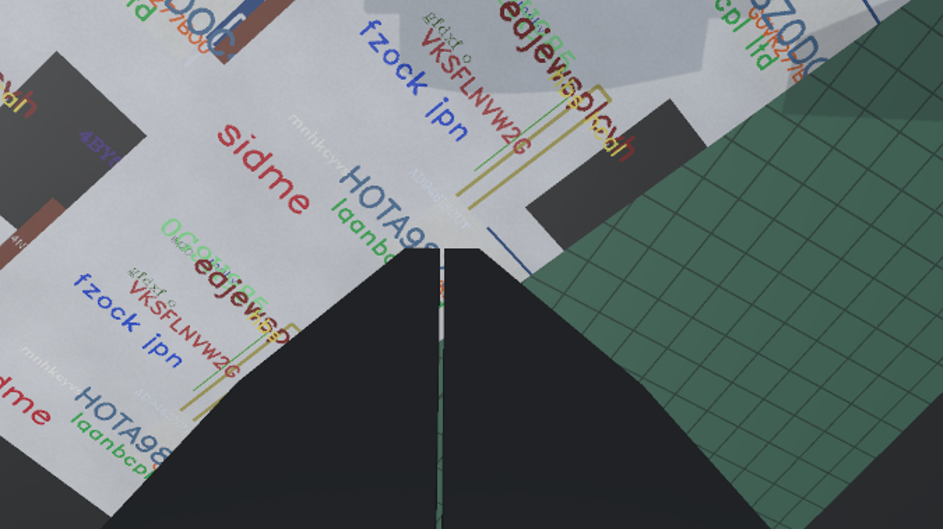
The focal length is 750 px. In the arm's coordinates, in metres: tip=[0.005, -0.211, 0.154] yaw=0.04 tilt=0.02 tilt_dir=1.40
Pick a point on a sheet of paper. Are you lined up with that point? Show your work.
Sheet of paper: at (354, 55)
Spot straight below the gripper: (442, 133)
Error right in the picture ~ -0.023 m
Error up in the picture ~ 0.021 m
Picture right, in the arm's axes = (cos(yaw), sin(yaw)) = (cos(0.04), sin(0.04)) = (0.999, 0.040)
Picture up, in the arm's axes = (-sin(yaw), cos(yaw)) = (-0.040, 0.999)
Move = error right * picture right + error up * picture up = -0.023 * (0.999, 0.040) + 0.021 * (-0.040, 0.999) = (-0.024, 0.020) m
Target = tip + move = (0.005, -0.211) + (-0.024, 0.020) = (-0.019, -0.191) m
Distance to move = sqrt((-0.024)**2 + 0.020**2) = 0.031 m
Lined up (within 0.02 m)? 0.031 >= 0.02, so no
